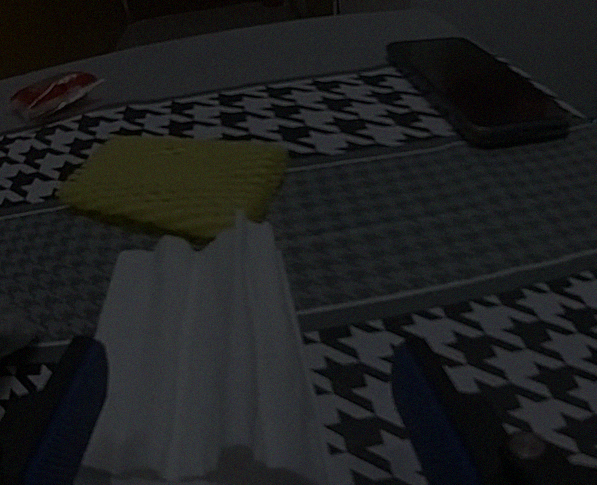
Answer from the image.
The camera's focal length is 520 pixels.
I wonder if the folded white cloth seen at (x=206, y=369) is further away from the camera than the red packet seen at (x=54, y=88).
No.
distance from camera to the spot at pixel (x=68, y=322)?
0.20 m.
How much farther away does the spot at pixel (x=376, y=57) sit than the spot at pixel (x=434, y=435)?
0.31 m.
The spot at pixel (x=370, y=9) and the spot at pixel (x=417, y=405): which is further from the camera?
The spot at pixel (x=370, y=9).
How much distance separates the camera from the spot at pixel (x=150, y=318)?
0.18 m.
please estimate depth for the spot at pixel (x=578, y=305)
0.19 m.
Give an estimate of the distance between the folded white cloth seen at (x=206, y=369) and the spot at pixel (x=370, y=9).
1.63 m.
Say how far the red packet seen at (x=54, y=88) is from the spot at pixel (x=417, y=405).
0.37 m.
